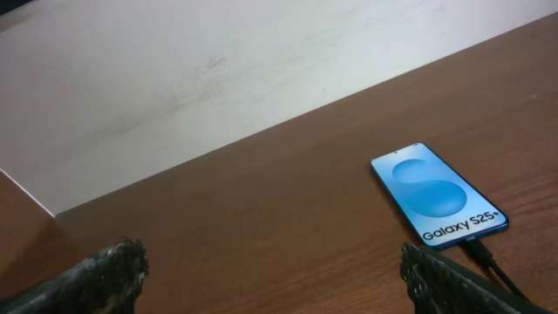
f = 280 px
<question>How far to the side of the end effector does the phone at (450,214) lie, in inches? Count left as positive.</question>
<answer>-6.6</answer>
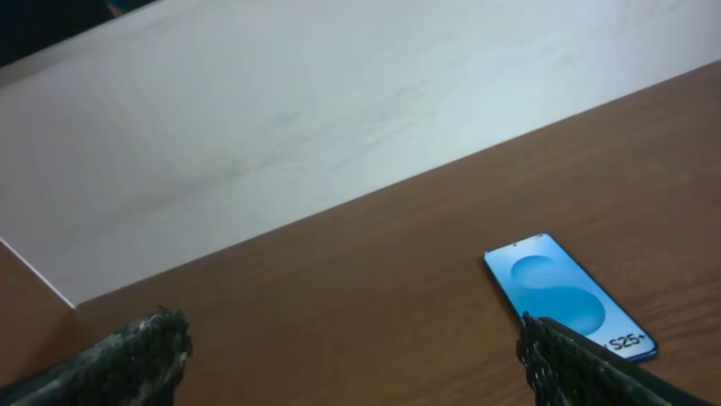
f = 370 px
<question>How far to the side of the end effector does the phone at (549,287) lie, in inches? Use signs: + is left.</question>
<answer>-6.9</answer>
